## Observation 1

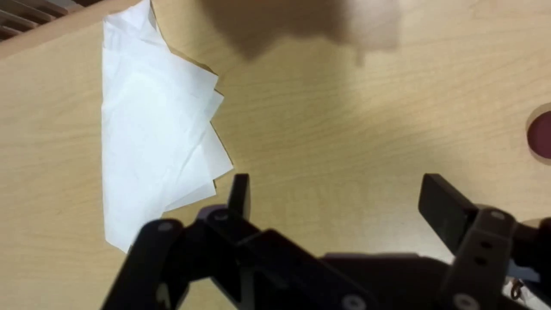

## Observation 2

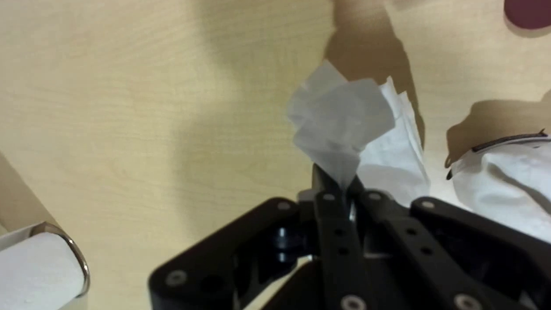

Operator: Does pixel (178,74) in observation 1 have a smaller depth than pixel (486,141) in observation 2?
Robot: no
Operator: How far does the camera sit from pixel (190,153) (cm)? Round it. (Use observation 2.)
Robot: 40
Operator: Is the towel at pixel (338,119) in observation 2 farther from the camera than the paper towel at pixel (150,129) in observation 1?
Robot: no
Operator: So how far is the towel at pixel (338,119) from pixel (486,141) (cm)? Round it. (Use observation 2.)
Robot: 18
